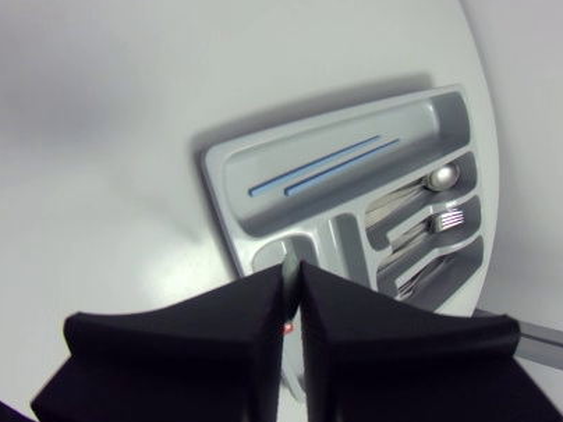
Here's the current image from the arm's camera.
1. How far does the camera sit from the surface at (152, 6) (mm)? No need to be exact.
224
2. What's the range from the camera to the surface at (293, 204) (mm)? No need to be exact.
307
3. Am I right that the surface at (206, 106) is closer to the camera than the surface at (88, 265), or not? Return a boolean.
false
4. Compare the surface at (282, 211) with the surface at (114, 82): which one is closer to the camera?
surface at (114, 82)
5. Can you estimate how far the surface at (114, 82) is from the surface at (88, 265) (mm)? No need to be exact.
152
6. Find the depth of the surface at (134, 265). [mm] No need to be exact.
247
